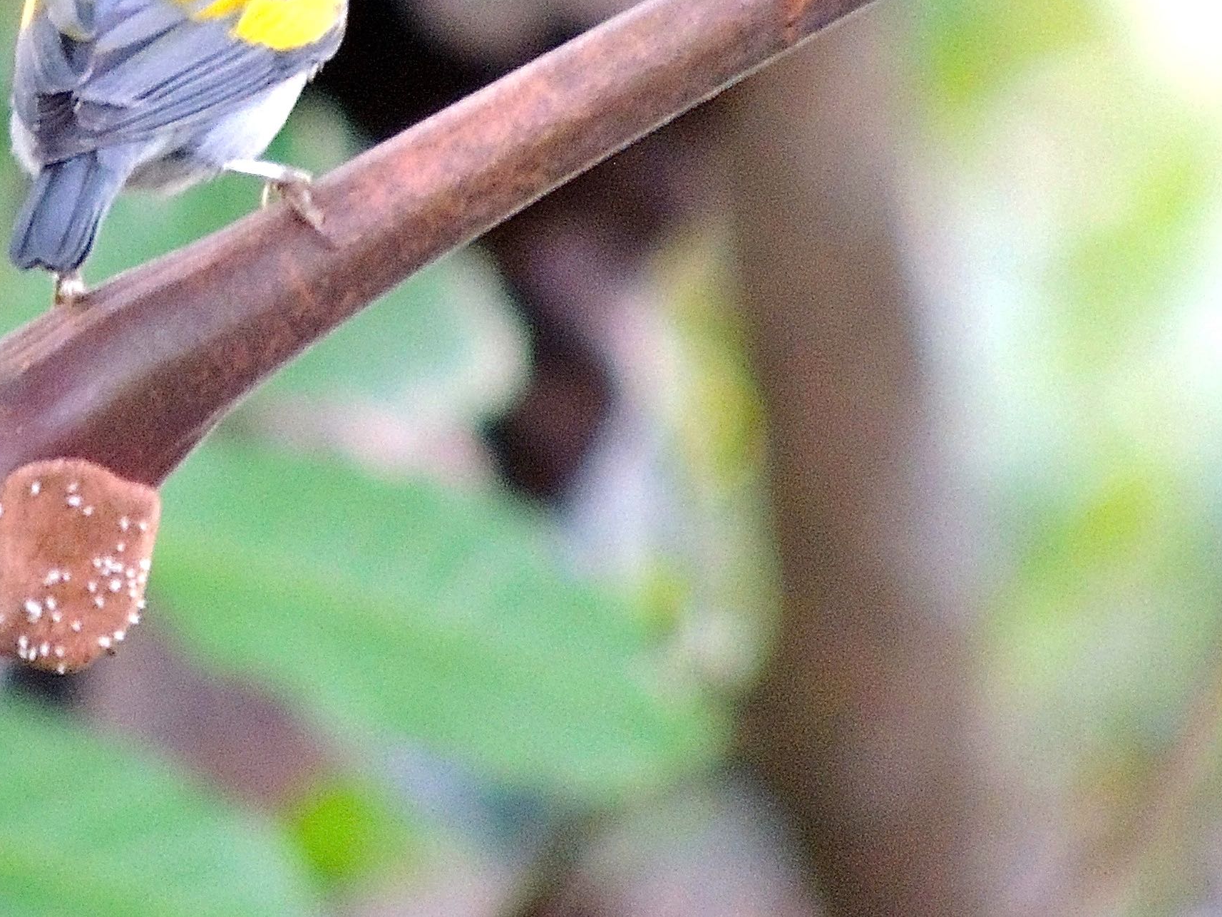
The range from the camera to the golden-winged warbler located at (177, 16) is 76 centimeters.
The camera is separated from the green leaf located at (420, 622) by 84 centimeters.
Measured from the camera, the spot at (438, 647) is 84 centimeters away.
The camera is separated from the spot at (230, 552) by 84 centimeters.
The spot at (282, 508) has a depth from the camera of 84 centimeters.
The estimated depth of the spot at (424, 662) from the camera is 84 centimeters.
